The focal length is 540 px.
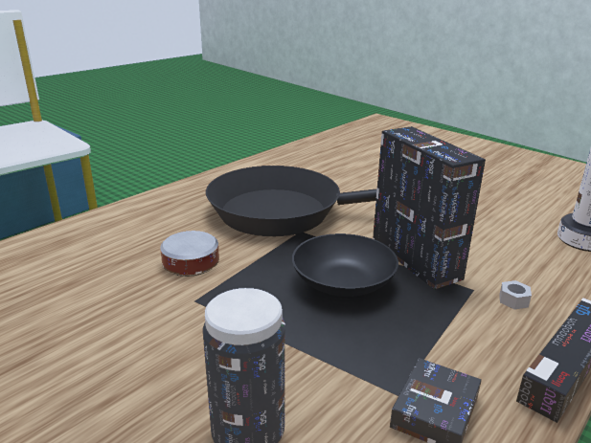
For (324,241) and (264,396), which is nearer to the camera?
(264,396)

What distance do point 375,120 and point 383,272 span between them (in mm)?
848

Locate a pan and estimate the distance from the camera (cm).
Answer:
[278,199], 104.2 cm

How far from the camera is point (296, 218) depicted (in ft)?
2.908

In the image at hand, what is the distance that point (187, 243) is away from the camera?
82.3cm

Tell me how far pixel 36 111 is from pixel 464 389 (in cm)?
198.2

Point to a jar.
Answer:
(245, 370)

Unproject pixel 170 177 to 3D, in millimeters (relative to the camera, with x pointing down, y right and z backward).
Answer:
(-226, -642, -2831)

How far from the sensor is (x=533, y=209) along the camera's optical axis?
40.48 inches

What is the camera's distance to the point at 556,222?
0.978 metres

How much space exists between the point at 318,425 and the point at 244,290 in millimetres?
169

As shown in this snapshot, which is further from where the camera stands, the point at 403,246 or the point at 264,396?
the point at 403,246

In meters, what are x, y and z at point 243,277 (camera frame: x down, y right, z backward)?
(0.083, -0.075, -0.803)

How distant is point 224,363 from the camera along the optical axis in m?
0.467

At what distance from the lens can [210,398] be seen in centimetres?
50.7

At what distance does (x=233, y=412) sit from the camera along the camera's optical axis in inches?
19.34

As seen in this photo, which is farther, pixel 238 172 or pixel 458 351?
pixel 238 172

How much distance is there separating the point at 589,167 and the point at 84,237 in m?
0.827

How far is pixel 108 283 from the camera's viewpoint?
0.788 m

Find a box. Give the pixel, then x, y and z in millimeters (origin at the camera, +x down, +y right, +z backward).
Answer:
[436,405], at (186, 143, -544)
